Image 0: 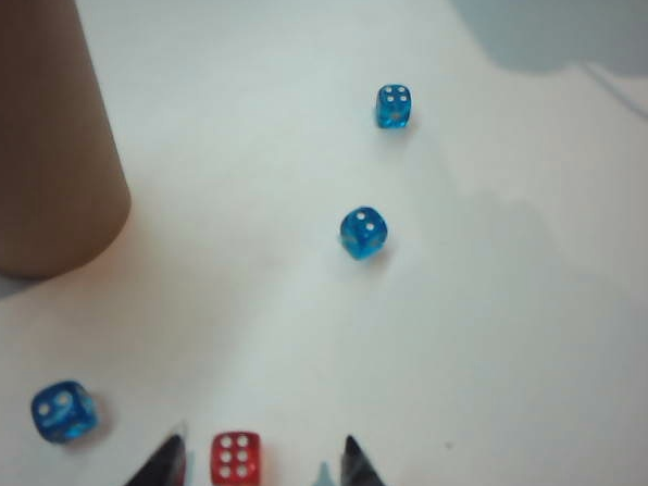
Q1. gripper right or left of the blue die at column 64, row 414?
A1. right

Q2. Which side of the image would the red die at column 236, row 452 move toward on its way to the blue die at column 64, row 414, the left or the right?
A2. left

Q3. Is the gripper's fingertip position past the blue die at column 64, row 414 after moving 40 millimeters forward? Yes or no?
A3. yes

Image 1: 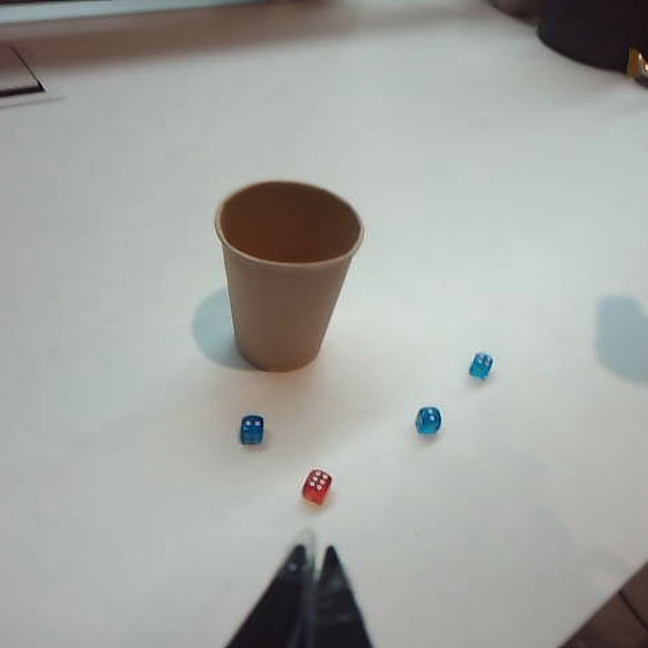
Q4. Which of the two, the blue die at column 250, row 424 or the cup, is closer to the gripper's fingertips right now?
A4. the blue die

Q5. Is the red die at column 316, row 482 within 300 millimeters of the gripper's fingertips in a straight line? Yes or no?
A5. yes

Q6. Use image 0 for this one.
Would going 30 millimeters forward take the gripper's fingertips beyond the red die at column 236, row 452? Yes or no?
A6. yes

